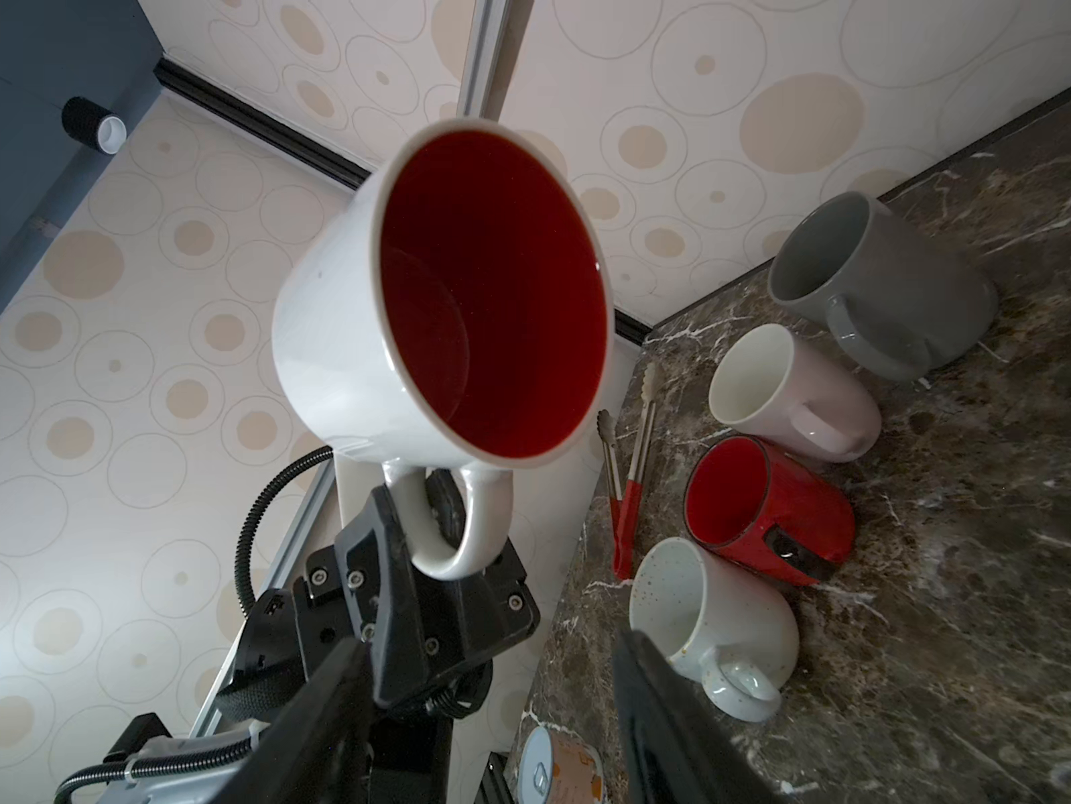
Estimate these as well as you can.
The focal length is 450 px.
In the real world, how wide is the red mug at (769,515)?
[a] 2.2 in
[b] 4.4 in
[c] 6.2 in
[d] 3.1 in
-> d
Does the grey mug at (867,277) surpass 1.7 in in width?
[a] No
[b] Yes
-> b
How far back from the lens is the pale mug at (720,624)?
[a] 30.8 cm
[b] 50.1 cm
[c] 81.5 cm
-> a
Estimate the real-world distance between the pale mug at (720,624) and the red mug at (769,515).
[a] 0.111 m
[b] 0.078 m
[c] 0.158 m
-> b
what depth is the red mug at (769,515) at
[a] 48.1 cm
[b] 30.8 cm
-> b
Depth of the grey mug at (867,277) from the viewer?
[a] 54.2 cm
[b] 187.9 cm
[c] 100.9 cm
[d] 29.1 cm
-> d
